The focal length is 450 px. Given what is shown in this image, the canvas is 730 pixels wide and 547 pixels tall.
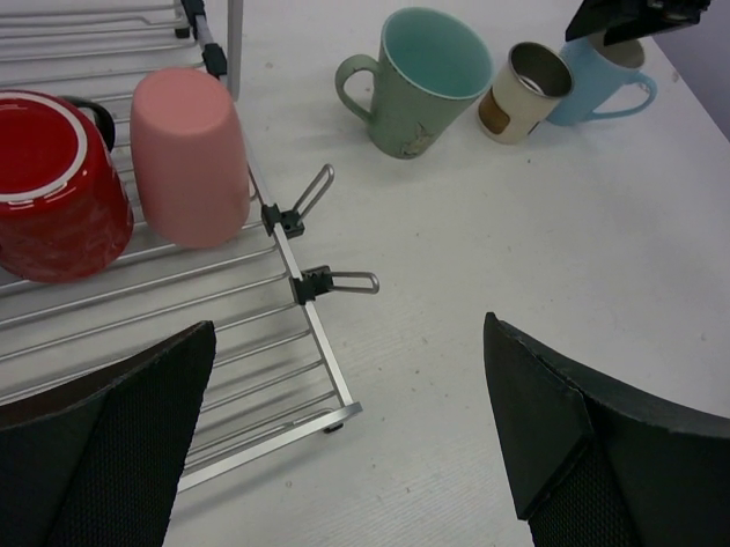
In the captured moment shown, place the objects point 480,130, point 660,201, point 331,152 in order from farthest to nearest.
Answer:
point 660,201, point 480,130, point 331,152

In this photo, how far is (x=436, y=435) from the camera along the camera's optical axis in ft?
1.204

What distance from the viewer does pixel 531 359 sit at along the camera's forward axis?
10.5 cm

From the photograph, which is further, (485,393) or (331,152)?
(331,152)

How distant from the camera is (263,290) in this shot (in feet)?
1.242

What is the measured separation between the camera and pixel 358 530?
32.5cm

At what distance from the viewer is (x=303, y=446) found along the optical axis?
1.109ft

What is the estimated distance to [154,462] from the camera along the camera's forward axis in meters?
0.118

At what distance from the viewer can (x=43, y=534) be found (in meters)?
0.079

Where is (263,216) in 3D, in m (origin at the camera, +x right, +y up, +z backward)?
(-0.075, 0.042, -0.333)

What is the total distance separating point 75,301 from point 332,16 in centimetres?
41.8

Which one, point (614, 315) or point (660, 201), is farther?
point (660, 201)

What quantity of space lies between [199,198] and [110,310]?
0.129 m

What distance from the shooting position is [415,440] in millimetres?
361

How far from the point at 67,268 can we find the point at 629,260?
1.745ft

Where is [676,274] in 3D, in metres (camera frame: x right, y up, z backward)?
(0.361, -0.001, -0.512)

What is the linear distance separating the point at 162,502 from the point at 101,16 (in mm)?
495

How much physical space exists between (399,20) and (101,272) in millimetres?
328

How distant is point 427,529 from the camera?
33.7 cm

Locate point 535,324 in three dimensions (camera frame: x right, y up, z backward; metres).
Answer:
(0.165, -0.049, -0.434)

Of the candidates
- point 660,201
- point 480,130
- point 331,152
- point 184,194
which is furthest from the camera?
point 660,201

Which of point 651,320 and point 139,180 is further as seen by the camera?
point 651,320

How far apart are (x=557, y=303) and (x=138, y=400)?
0.420 meters
